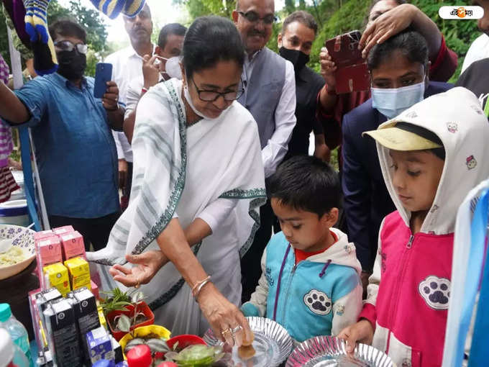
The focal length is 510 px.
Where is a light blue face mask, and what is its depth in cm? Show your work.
Position in the image: (396, 98)
Endpoints: (372, 105), (423, 91)
Size in the image = sqrt((423 - 372)^2 + (105 - 91)^2) = 53 px
Physical size ≈ 14.8 cm
Distance from the camera = focal length * physical size / size in the image = 510 * 14.8 / 53 = 142.4 cm
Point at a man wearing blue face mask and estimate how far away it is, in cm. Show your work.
Position in the image: (361, 152)
Endpoints: (363, 280), (406, 32)
Size in the image = sqrt((406 - 363)^2 + (280 - 32)^2) = 252 px
Physical size ≈ 75.6 cm
Distance from the camera = focal length * physical size / size in the image = 510 * 75.6 / 252 = 153.0 cm
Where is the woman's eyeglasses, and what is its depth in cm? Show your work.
Position in the image: (217, 95)
Endpoints: (197, 93), (241, 95)
Size in the image = sqrt((241 - 197)^2 + (95 - 93)^2) = 44 px
Physical size ≈ 11.4 cm
Distance from the camera = focal length * physical size / size in the image = 510 * 11.4 / 44 = 132.1 cm
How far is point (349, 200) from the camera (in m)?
1.64
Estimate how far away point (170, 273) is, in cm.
138.5
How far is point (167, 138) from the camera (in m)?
1.32
